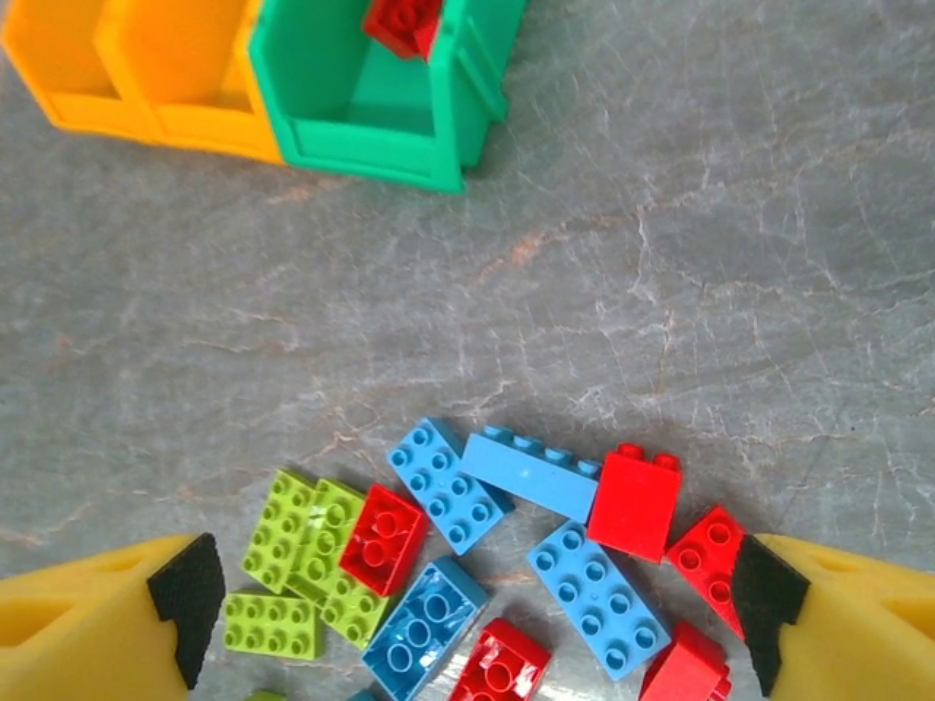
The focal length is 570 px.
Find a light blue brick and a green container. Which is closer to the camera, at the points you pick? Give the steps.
Light blue brick: pixel (514, 463), depth: about 25.9 cm
Green container: pixel (358, 110), depth: about 36.0 cm
Depths: 25.9 < 36.0
Closer to the camera: light blue brick
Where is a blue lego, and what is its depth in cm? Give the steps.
Location: (605, 606)
Edges: (570, 617), (625, 579)
Span in the image = sqrt((625 - 570)^2 + (617 - 579)^2) = 67 px
Physical span: about 3.0 cm
Distance from the camera = focal length * physical span / span in the image = 570 * 3.0 / 67 = 25.5 cm
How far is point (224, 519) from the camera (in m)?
0.358
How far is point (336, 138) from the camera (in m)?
0.310
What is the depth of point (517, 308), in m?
0.304
